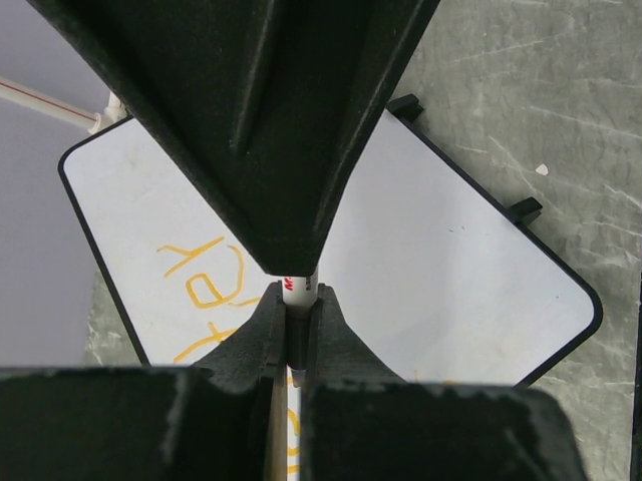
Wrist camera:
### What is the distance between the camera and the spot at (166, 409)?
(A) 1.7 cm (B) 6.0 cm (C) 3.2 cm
C

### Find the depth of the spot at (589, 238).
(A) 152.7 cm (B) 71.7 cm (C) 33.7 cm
C

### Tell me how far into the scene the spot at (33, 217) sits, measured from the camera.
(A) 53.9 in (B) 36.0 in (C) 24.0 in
C

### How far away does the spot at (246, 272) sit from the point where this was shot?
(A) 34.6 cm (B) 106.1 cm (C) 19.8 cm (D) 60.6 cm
A

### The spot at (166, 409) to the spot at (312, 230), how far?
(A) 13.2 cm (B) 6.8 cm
B

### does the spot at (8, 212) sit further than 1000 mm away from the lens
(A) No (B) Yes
A

